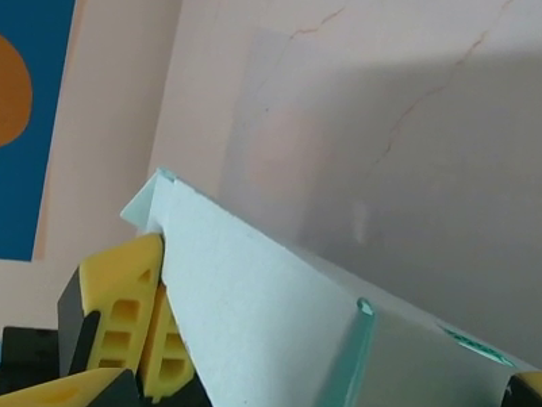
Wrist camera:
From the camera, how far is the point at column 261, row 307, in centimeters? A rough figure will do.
12 cm
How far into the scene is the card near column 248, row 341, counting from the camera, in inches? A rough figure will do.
5 in
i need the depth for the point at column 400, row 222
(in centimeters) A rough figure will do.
23 cm
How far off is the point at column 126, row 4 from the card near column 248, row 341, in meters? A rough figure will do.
0.74 m
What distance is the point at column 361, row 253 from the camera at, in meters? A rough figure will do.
0.25 m
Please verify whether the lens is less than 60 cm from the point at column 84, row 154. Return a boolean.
false
